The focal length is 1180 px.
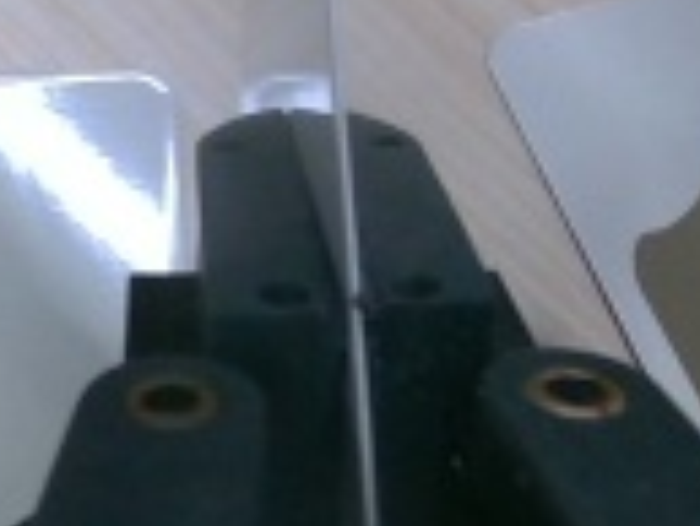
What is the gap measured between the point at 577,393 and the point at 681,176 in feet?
0.637

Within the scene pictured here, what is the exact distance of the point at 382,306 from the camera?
84mm

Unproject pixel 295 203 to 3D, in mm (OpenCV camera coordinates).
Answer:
(-5, -5, 103)

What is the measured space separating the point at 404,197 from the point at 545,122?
0.170 meters

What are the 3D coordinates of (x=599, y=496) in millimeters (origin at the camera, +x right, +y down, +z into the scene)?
(13, 12, 68)

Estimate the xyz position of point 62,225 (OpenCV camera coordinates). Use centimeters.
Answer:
(-5.9, -0.8, 23.9)

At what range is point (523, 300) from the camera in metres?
0.247

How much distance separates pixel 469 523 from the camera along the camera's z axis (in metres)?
0.082

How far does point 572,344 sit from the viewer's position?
0.803ft

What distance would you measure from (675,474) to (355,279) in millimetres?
27

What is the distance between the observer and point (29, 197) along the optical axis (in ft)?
0.786

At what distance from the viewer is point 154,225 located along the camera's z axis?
0.241 m

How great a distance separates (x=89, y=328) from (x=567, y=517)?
17.7 cm

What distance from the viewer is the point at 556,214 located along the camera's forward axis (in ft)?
0.838

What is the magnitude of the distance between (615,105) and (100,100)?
11.3 cm

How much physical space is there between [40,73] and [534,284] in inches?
4.48

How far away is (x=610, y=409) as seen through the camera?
76 mm

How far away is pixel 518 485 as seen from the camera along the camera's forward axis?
0.071m
